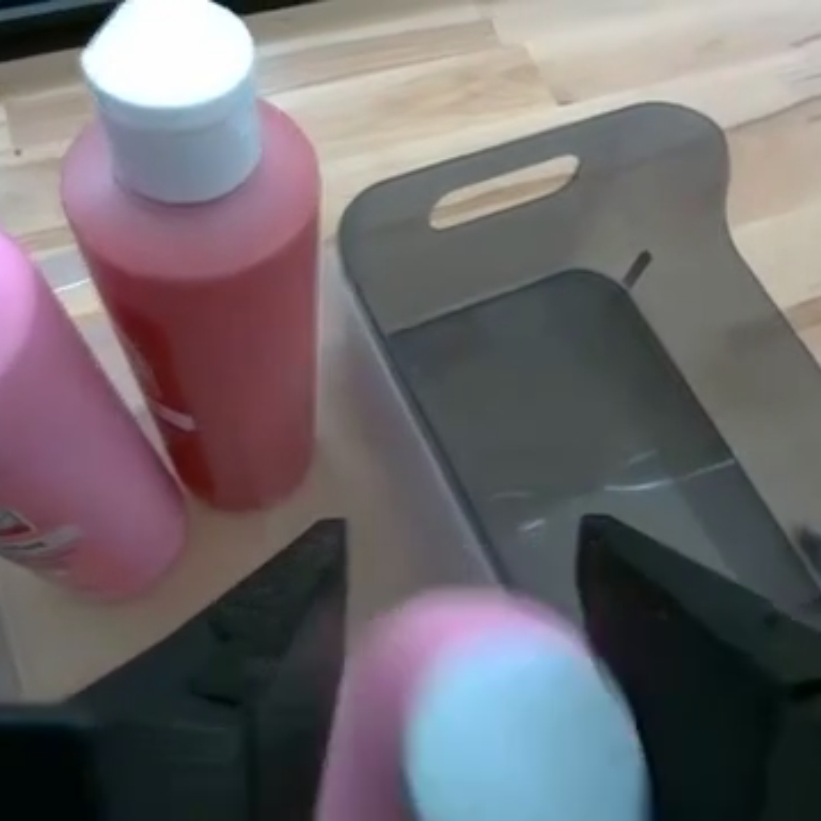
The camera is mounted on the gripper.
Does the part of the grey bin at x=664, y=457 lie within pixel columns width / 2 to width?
yes
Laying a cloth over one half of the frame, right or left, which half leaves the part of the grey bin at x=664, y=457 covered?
right
